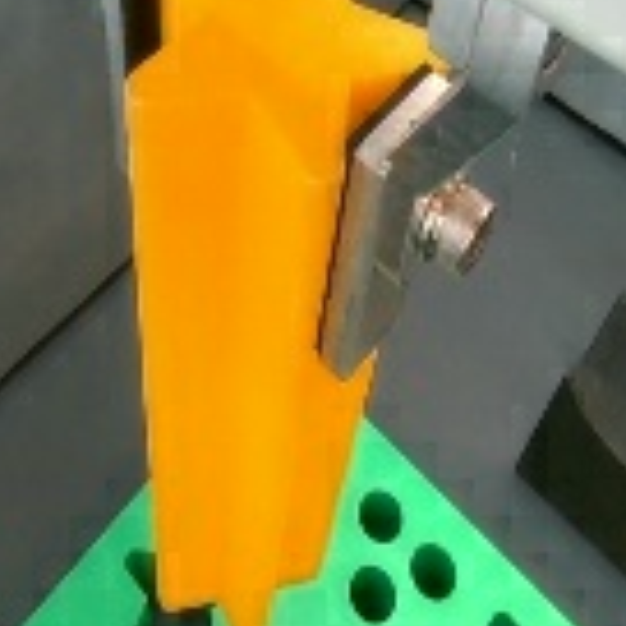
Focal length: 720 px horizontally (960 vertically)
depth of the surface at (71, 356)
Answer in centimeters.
44 cm
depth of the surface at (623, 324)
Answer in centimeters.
47 cm
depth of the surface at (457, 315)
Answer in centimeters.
50 cm
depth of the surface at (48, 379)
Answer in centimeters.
43 cm
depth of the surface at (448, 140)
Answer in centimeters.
11 cm
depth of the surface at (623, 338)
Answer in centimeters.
47 cm
